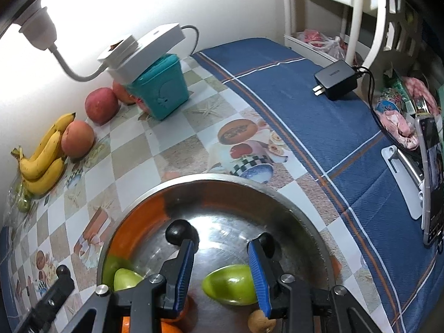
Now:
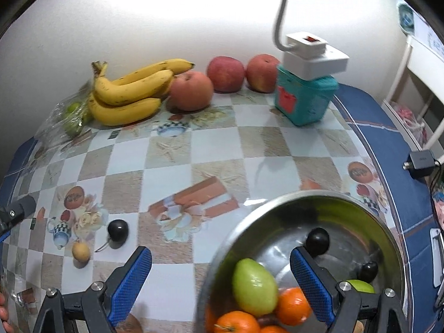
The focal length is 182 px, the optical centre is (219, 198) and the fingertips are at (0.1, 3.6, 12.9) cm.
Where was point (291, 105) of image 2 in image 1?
[145, 106]
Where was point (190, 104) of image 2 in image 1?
[78, 151]
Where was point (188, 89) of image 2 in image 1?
[69, 142]
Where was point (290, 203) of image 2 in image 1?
[136, 211]
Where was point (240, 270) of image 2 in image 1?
[115, 280]
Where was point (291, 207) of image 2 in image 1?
[145, 211]
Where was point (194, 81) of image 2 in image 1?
[70, 133]
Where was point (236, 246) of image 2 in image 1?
[108, 261]
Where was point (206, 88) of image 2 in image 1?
[82, 132]
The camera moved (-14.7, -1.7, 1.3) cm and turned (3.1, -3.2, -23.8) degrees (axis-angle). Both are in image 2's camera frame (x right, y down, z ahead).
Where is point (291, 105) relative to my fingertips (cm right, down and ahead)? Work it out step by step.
Match in image 1: (145, 106)
Lens distortion: too large to triangulate
Depth by eye ≈ 23.6 cm
Right of the camera ≈ 11.0 cm
Down from the camera ≈ -14.2 cm
Offset = (right, down, depth) - fingertips = (11.0, -14.2, 23.6) - (0.1, 3.6, 12.9) = (10.9, -17.8, 10.7) cm
Between the fingers? no
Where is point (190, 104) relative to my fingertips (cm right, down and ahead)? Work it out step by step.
Match in image 1: (78, 151)
Lens distortion: too large to triangulate
Depth by eye ≈ 25.9 cm
Right of the camera ≈ -4.5 cm
Down from the camera ≈ -15.0 cm
Offset = (right, down, depth) - fingertips = (-4.5, -15.0, 25.9) - (0.1, 3.6, 12.9) = (-4.6, -18.6, 13.0) cm
Between the fingers? no
